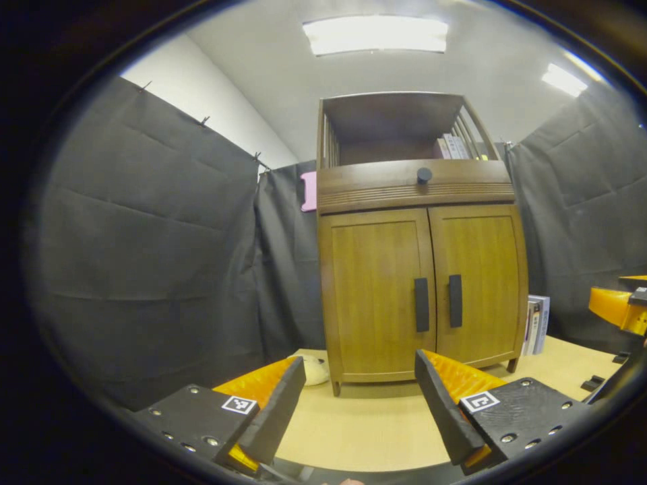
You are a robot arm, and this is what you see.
Tell me the distance from the camera to the point at (x=432, y=289).
=> 50.6 cm
Which object, the point at (x=233, y=225) or the point at (x=221, y=351), has more distance to the camera?
=> The point at (x=233, y=225)
Is the point at (x=432, y=101) more than 30 cm from where the picture was taken?
=> Yes
For this photo, is the point at (x=232, y=319) or the point at (x=400, y=399) closer to the camera?
=> The point at (x=400, y=399)
For the log: distance between the point at (x=432, y=101) and the point at (x=221, y=351)?
=> 185.3 cm
Between the point at (x=191, y=286) and the point at (x=233, y=225), how far is it?
=> 59.4 cm
